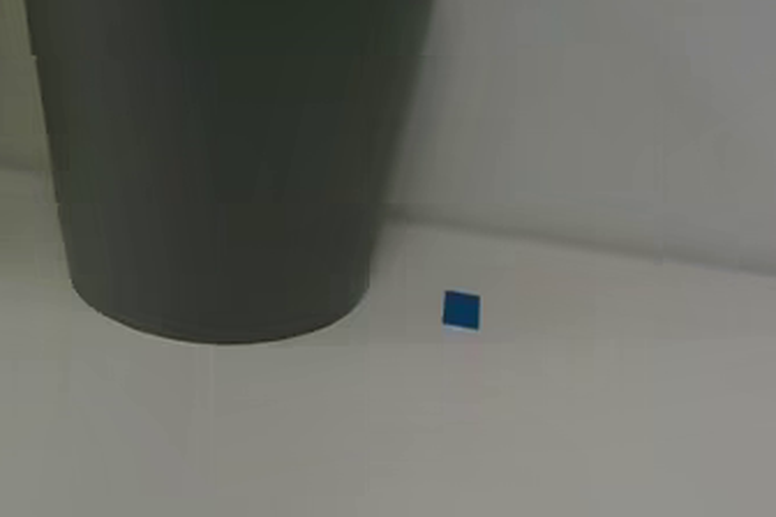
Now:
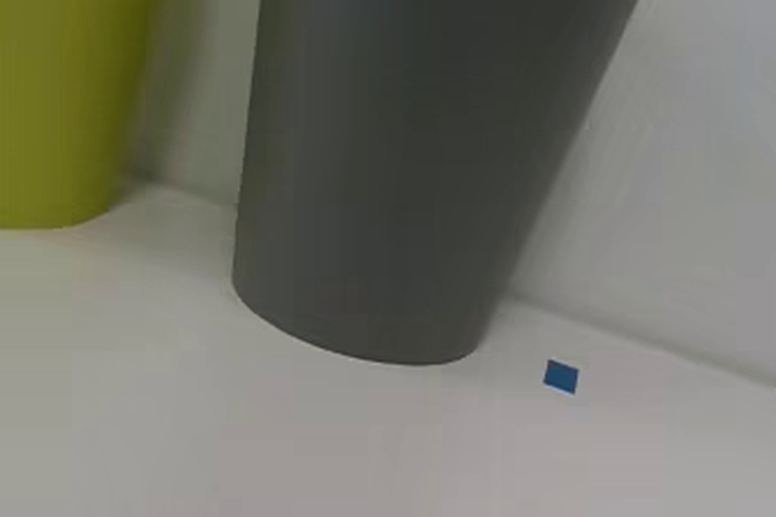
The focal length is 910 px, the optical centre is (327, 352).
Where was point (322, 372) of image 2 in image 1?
[188, 370]
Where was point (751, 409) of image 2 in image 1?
[668, 297]
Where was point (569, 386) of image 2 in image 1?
[472, 320]
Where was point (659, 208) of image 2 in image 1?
[535, 93]
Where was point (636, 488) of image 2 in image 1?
[561, 431]
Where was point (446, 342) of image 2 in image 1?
[326, 300]
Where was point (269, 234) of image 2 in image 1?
[94, 219]
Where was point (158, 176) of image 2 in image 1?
out of view
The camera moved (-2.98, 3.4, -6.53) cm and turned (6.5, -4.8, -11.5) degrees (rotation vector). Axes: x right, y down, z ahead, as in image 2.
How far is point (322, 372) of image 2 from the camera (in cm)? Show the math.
Same point in image 1: (188, 370)
Lens distortion: small
Corrected for the turn = (188, 370) rotated by (-6.5, 4.8, 11.5) degrees = (253, 452)
Shift in y = 452 - 372 = 80 px
Pixels from centre = 452 - 352 = 100 px
Depth = (focal length × move down - pixels from centre × move ahead) / shift = (910 × 3.4 - 100 × (-6.53)) / 80 = (3094 - (-653)) / 80 = 3747 / 80 = 46.8 cm
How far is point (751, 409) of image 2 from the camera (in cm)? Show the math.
Same point in image 1: (668, 297)
Lens distortion: small
Corrected for the turn = (668, 297) rotated by (-6.5, 4.8, 11.5) degrees = (753, 479)
Shift in y = 479 - 409 = 70 px
Pixels from centre = 479 - 352 = 127 px
Depth = (focal length × move down - pixels from centre × move ahead) / shift = (910 × 3.4 - 127 × (-6.53)) / 70 = (3094 - (-829.31)) / 70 = 3923.31 / 70 = 56.0 cm
